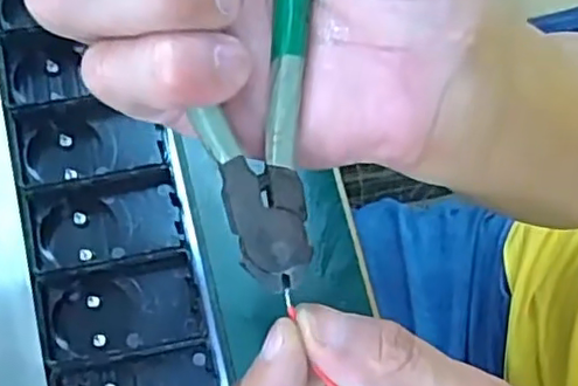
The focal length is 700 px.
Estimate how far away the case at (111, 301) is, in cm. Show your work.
Edge pixels: (44, 327), (198, 295)
Physical span ≈ 7.4 cm
Apparent span = √((198 - 44)² + (327 - 295)²) = 157 px
Distance = focal length × physical span / apparent span = 700 × 7.4 / 157 = 33.0 cm
